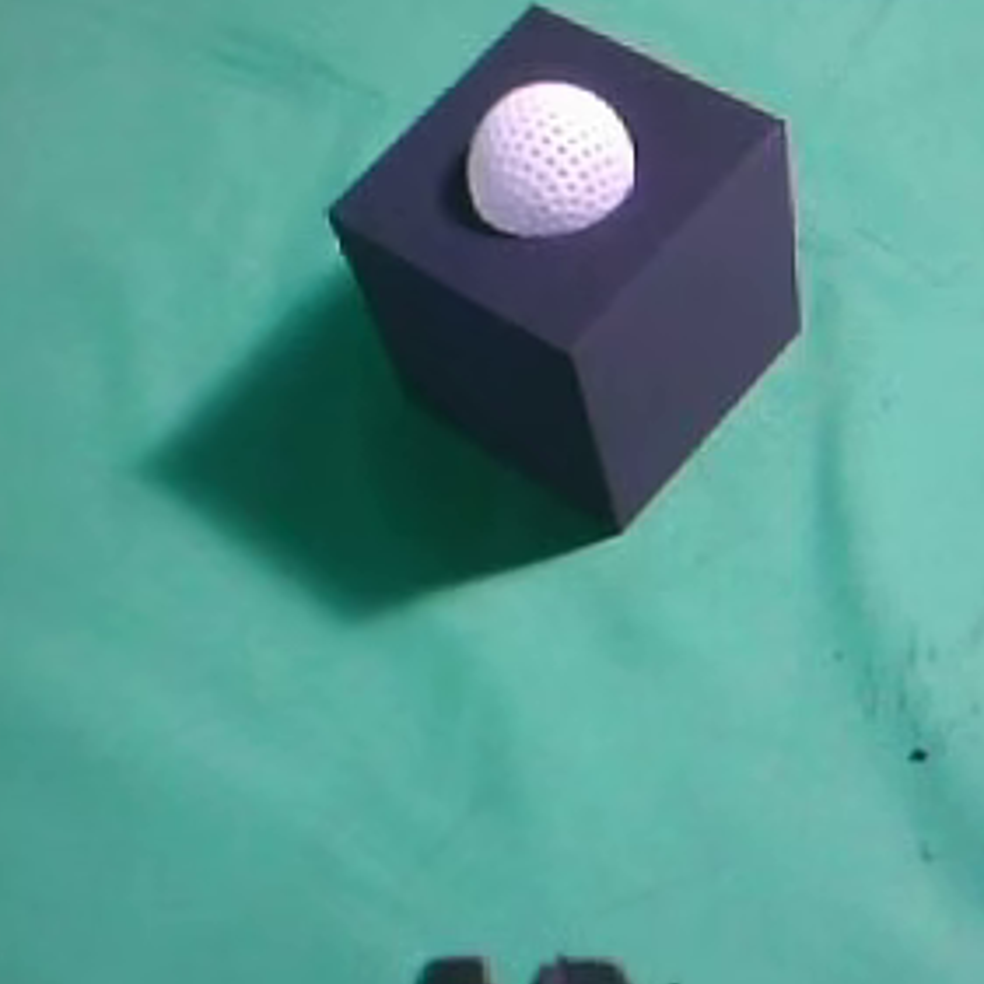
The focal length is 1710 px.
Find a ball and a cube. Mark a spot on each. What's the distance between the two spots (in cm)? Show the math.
Ball: pixel (548, 159), depth: about 39.1 cm
Cube: pixel (600, 316), depth: about 38.2 cm
Offset in the image plane: about 3.9 cm
Depth offset = 39.1 - 38.2 = 0.9 cm
Distance = sqrt(offset in the image plane^2 + depth offset^2) = sqrt(3.9^2 + 0.9^2) = 4.0 cm
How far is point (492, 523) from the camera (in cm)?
46.7
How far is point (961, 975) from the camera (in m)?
0.383
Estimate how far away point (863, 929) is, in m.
0.393
